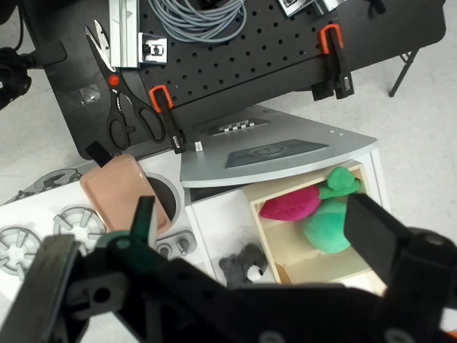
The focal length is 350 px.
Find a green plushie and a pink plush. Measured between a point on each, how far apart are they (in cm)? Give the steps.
Green plushie: at (324, 223), depth ≈ 41.3 cm
Pink plush: at (290, 207), depth ≈ 41.0 cm
Offset across the image ≈ 4.5 cm
Depth offset = 41.3 − 41.0 = 0.3 cm
Total distance = √(offset across the image² + depth offset²) = √(4.5² + 0.3²) = 4.5 cm
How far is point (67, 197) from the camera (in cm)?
87.2
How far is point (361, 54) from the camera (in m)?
0.53
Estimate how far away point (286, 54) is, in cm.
52.4
